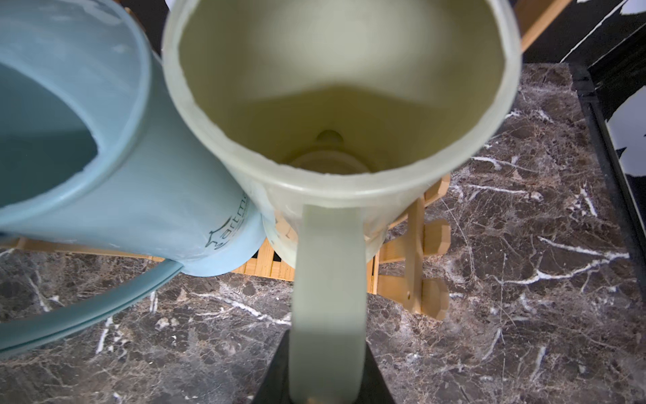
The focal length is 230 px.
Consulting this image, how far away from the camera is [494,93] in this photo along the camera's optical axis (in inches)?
2.33

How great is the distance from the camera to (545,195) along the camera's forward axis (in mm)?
324

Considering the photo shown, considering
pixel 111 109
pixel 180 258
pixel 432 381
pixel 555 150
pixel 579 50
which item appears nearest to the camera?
pixel 111 109

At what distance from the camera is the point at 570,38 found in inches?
13.92

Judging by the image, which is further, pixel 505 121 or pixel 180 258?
pixel 505 121

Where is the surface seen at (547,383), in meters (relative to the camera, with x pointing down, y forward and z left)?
(0.195, 0.268, -0.271)

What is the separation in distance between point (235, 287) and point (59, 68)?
25.8 centimetres

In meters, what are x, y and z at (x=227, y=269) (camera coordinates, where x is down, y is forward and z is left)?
(0.063, 0.247, 0.100)

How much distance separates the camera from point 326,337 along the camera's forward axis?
2.20 inches

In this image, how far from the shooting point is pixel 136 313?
11.22 inches

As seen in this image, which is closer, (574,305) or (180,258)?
(180,258)

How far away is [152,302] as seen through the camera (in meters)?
0.288

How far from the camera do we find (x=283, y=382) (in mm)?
64

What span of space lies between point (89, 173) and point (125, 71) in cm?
4.0

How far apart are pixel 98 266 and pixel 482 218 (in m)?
0.525

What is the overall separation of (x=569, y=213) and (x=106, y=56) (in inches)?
19.48

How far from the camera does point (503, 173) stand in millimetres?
332

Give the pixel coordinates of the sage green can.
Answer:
(332, 105)
